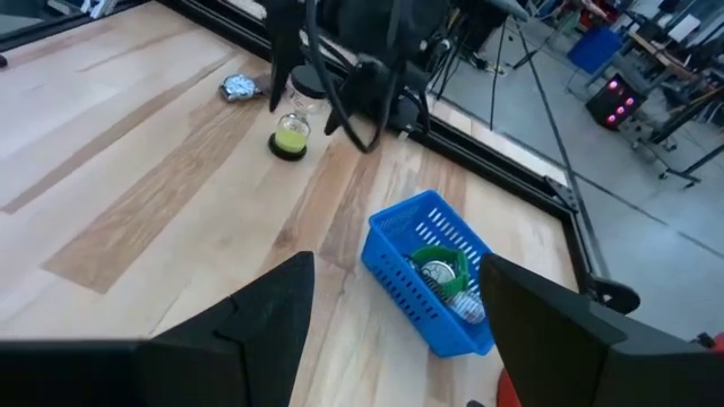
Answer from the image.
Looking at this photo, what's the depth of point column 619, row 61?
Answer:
Approximately 4.562 m.
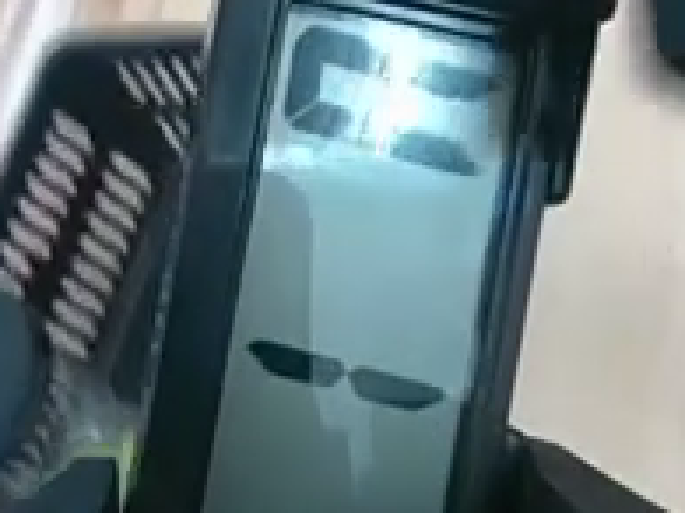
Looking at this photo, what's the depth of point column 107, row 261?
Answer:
Approximately 0.331 m.
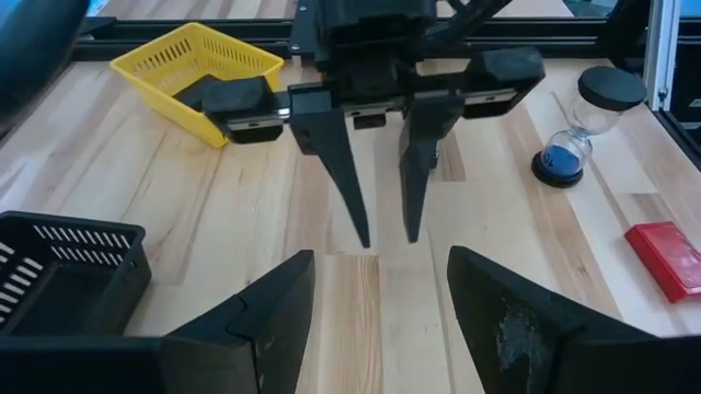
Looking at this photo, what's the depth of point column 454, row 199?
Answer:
Approximately 0.326 m.
